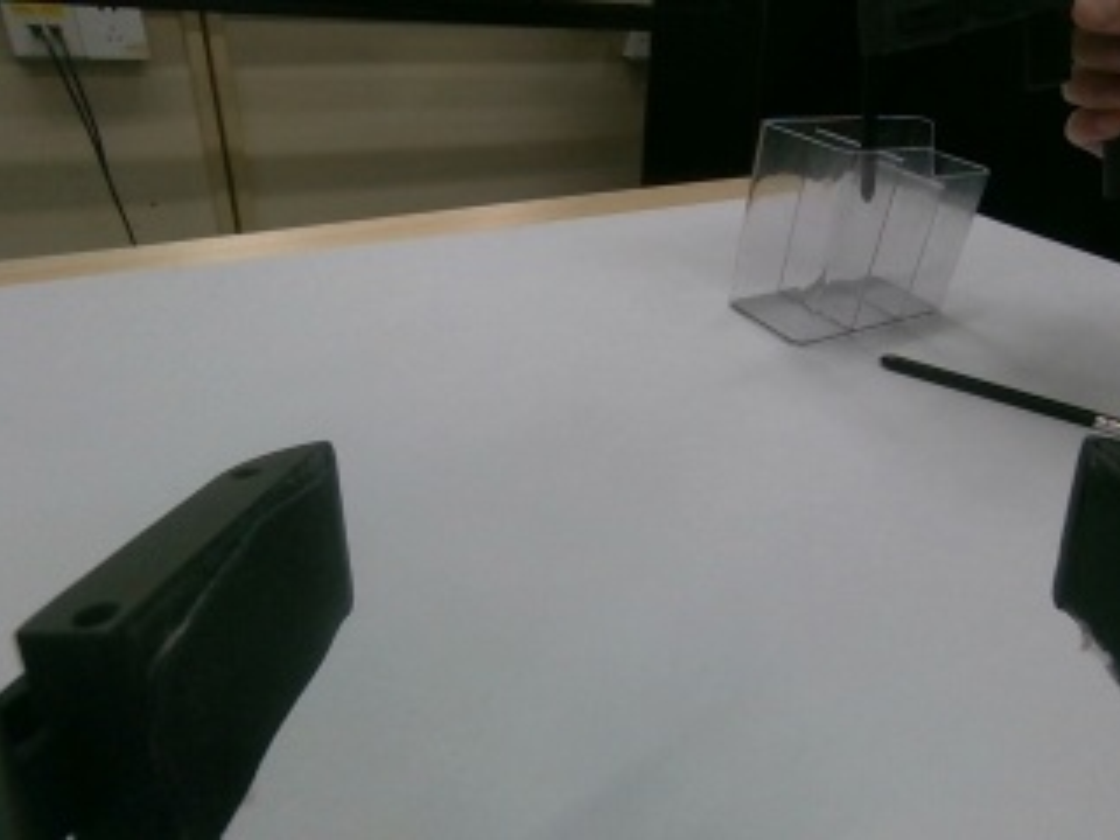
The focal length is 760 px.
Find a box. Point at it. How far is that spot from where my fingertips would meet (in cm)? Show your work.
Where the fingertips would meet: at (692, 471), depth ≈ 11.4 cm
Box: at (855, 225), depth ≈ 37.0 cm
Forward = object depth - fingertip depth = 37.0 - 11.4 = 25.6 cm
Right of the fingertips ≈ 10.2 cm
Down from the fingertips ≈ -10.3 cm
Total distance = √(forward² + right² + down²) = √(25.6² + 10.2² + (-10.3)²) = 29.4 cm
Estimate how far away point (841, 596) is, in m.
0.24
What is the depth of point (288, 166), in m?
1.42
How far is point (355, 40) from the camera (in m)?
1.38
